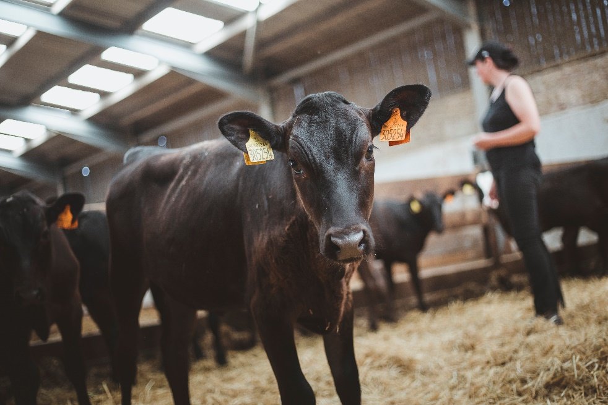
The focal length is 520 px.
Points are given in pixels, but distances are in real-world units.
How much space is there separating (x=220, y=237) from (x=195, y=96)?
2.90 m

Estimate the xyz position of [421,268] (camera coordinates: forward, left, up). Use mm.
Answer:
(9109, -2068, -1157)

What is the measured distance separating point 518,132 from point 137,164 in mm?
2639

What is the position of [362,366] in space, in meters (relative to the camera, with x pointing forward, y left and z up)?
(3.67, -0.42, -1.17)

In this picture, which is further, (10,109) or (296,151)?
(10,109)

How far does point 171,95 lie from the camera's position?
407 cm

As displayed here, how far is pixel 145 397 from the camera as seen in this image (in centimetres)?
360

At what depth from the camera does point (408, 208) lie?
7.35 m

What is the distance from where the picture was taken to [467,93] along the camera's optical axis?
10.5m

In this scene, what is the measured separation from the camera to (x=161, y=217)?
3.10 m

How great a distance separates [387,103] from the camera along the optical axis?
236cm

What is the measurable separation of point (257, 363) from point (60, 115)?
2.61 metres

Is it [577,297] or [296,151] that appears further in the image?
[577,297]

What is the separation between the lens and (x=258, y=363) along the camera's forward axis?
14.8 feet

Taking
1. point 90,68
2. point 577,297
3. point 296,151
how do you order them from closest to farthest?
point 296,151, point 90,68, point 577,297

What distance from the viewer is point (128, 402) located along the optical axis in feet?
10.6

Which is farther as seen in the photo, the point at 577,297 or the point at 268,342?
the point at 577,297

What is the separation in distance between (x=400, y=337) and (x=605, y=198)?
3.45 meters

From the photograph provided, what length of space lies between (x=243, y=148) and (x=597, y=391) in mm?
1985

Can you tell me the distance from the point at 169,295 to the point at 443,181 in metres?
5.47

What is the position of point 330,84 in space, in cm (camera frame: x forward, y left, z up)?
(1087, -57, 249)

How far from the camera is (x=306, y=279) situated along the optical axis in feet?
7.40

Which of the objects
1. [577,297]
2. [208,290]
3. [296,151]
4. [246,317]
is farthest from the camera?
[246,317]
